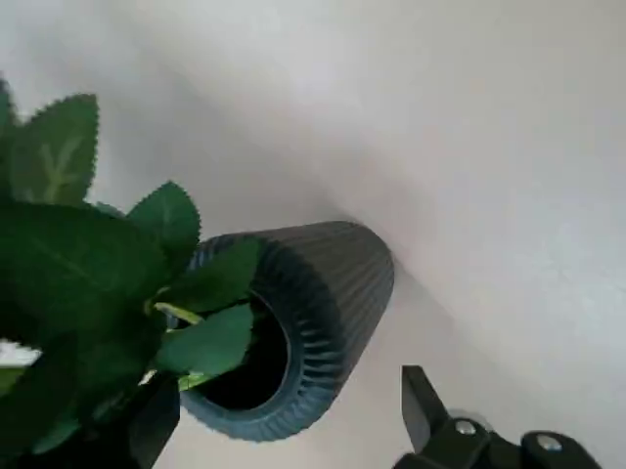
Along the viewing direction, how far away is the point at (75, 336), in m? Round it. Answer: 0.11 m
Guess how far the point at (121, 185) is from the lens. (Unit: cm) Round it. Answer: 41 cm
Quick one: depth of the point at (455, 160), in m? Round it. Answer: 0.31 m
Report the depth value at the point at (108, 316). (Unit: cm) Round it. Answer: 11 cm
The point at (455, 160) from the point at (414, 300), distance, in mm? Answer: 121 mm
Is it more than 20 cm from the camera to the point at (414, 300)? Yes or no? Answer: yes
